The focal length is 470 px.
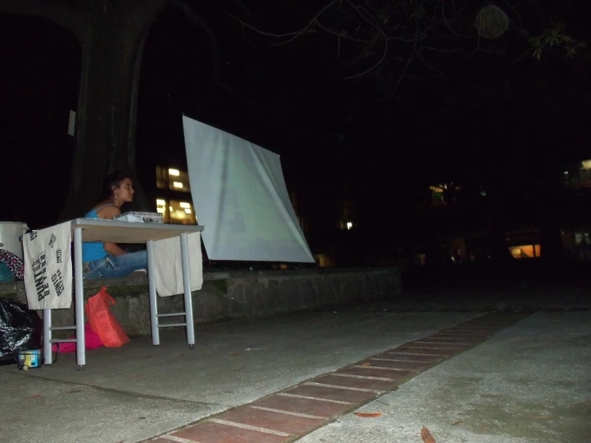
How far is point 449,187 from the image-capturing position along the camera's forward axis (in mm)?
29922

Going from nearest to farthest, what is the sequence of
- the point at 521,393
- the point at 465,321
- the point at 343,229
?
the point at 521,393
the point at 465,321
the point at 343,229

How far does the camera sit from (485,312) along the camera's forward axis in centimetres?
550

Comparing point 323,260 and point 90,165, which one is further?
point 323,260

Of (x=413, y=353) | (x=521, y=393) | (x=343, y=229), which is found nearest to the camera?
(x=521, y=393)

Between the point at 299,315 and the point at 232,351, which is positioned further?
the point at 299,315

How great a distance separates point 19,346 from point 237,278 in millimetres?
2709

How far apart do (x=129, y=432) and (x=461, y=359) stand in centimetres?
210

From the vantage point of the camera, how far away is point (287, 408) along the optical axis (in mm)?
2225

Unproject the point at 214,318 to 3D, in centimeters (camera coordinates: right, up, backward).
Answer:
(-95, -114, -550)

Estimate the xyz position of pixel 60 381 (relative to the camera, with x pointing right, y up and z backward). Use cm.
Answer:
(-149, -101, -296)

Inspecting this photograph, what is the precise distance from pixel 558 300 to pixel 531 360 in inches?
165

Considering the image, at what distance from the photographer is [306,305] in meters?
7.00

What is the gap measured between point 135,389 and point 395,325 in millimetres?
2838

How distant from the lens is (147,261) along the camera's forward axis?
4.35 meters

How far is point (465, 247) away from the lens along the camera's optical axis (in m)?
42.8

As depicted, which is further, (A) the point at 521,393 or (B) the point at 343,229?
(B) the point at 343,229

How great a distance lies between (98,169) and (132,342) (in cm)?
252

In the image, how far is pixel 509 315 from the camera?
509 cm

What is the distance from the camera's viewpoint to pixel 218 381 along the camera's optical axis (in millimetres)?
2822

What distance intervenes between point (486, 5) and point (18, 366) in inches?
264

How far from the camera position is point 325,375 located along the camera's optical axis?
9.30 feet

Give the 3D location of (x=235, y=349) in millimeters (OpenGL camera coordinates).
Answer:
(-498, -1059, -3893)
